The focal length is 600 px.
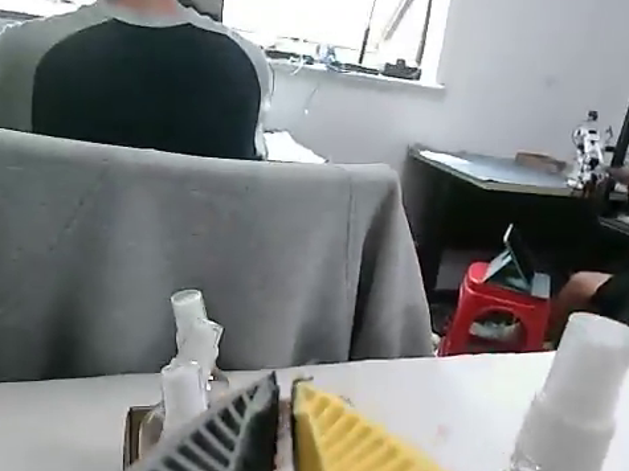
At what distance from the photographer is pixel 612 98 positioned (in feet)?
8.085

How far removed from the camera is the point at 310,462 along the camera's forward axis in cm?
10.9

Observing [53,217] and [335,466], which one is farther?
[53,217]

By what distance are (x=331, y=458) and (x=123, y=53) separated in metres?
0.776

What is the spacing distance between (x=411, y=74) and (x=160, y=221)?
6.154 feet

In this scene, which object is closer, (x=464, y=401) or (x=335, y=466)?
(x=335, y=466)

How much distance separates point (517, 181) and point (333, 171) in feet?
4.768

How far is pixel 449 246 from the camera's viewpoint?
2.165 m

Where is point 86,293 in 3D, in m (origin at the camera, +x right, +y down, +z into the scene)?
(-0.192, 0.049, 0.506)

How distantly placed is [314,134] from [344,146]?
12.6cm

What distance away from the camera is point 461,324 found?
68.14 inches

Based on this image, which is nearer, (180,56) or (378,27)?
(180,56)

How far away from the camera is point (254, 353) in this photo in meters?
0.559

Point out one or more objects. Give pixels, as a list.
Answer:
- held bottle (570, 409)

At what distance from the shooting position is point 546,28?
231.1cm

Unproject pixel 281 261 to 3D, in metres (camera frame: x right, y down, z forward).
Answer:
(-0.030, 0.024, 0.546)

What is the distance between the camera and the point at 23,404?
0.473 metres

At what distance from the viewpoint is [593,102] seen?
8.035 feet
